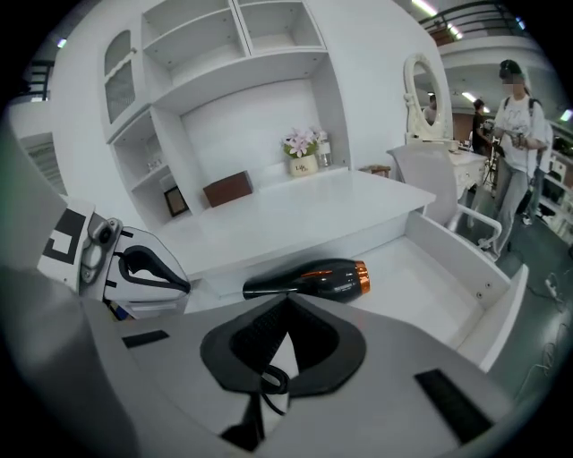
**Question:** How far away does the point at (x=286, y=247) sit from the point where this was shot?
a) 0.211m b) 0.144m
**Answer:** a) 0.211m

**Question:** Please tell me the depth of the point at (x=320, y=217) as seen from the camera.
a) 0.471m b) 0.267m
**Answer:** b) 0.267m

**Question:** From where this photo was taken, how far away is the point at (x=334, y=207)?
a) 0.287m b) 0.179m
**Answer:** a) 0.287m

